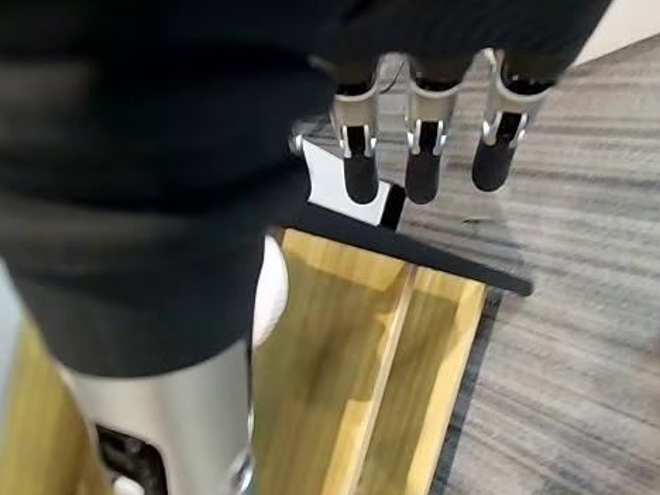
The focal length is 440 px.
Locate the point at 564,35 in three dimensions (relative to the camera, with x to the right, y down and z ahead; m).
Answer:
(0.041, -0.036, 0.079)

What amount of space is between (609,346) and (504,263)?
177 millimetres

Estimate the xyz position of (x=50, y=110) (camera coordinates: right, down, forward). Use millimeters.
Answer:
(-24, -12, 40)

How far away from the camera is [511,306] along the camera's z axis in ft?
2.087

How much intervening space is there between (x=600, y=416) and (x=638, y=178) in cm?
30.7

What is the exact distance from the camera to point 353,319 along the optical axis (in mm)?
466

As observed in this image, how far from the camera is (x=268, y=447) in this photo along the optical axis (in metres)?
0.503

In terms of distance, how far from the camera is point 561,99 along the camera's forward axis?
25.48 inches

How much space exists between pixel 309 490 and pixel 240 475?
45.2 cm

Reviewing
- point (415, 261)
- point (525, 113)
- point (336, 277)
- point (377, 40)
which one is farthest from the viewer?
point (336, 277)

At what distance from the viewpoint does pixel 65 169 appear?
4.2cm

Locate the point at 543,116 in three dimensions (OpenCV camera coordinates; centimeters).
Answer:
(31.3, -19.1, 66.0)

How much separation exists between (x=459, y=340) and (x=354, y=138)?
1.642 feet

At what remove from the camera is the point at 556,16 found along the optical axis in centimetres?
7.3

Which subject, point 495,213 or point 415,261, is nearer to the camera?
point 415,261

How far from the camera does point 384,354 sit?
0.438 metres

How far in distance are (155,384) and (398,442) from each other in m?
0.610

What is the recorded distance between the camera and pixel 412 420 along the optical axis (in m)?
0.587

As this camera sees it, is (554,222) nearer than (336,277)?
No

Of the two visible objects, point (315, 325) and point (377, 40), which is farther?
point (315, 325)

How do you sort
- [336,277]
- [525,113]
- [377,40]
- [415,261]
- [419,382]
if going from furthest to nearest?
[419,382], [336,277], [415,261], [525,113], [377,40]

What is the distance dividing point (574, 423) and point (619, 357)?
10.3 centimetres

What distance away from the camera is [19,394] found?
39.6 cm
